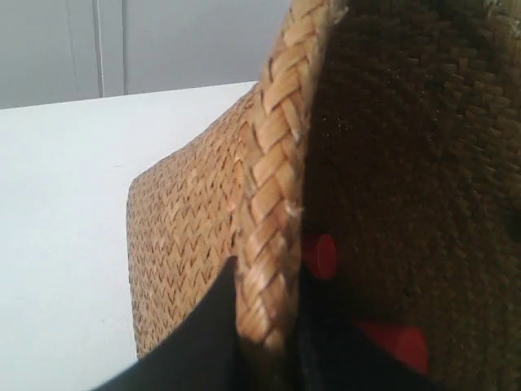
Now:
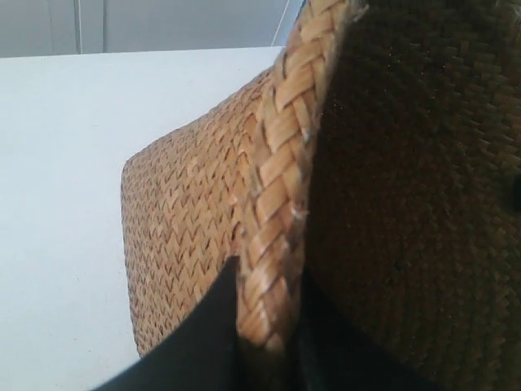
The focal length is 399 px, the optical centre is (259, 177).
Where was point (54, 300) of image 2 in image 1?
[80, 344]
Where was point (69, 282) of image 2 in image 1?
[93, 325]
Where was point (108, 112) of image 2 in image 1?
[128, 152]
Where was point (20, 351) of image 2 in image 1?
out of view
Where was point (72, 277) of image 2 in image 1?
[96, 320]
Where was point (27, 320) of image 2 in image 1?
[54, 366]
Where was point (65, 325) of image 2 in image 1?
[90, 370]
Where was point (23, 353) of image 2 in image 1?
out of view
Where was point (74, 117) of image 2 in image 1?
[95, 160]
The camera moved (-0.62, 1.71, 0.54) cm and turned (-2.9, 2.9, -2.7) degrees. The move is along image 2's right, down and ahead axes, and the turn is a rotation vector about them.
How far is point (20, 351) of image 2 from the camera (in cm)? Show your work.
In image 1: out of view, so can't triangulate
Depth ≈ 34.7 cm
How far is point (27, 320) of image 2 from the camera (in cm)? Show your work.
In image 1: (54, 366)
Lens distortion: small
Without the rotation = (54, 366) rotated by (2.9, -2.9, 2.7) degrees = (24, 336)
Parallax in y = 336 - 320 = 16 px
Pixels from centre = 336 - 177 = 159 px
Depth = (focal length · move down - pixels from centre · move ahead) / parallax = (399 · 1.71 - 159 · 0.54) / 16 = (682.29 - 85.86) / 16 = 596.43 / 16 = 37.3 cm
